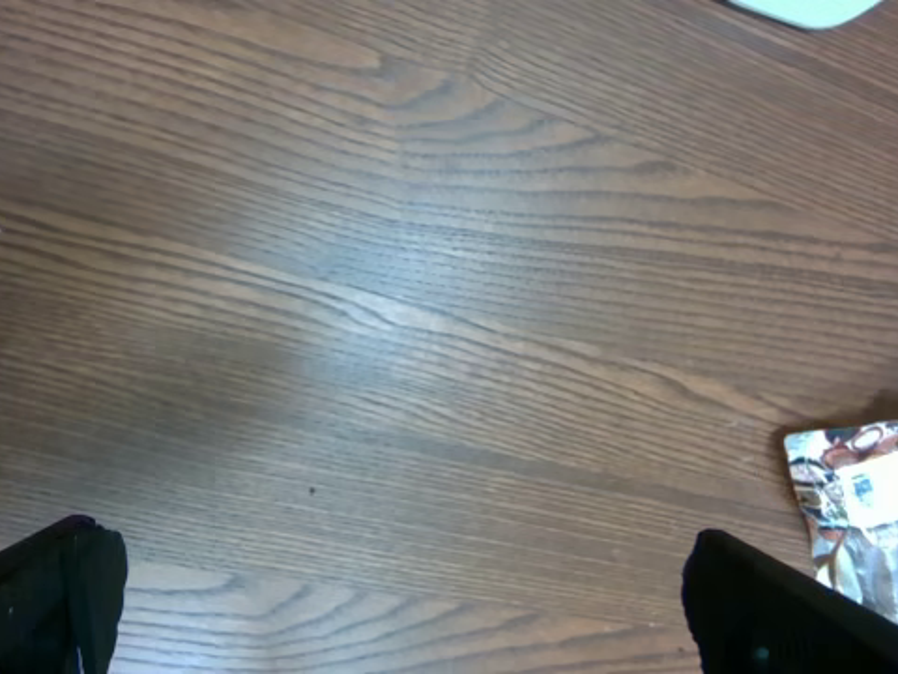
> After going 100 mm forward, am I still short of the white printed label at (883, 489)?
yes
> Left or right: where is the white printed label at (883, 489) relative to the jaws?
right
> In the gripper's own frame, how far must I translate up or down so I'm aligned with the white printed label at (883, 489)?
179 mm down
